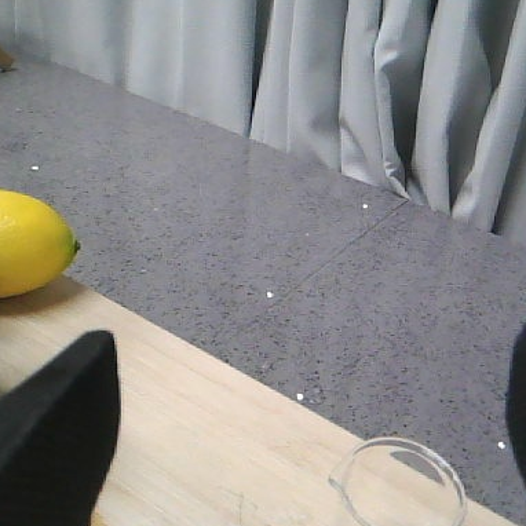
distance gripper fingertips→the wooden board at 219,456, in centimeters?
24.2 cm

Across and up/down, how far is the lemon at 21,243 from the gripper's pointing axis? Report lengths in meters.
left 0.169 m and down 0.092 m

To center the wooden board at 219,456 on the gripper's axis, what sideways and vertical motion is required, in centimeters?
left 4.9 cm and down 16.7 cm

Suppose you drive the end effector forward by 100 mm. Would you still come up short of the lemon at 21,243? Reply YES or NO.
YES

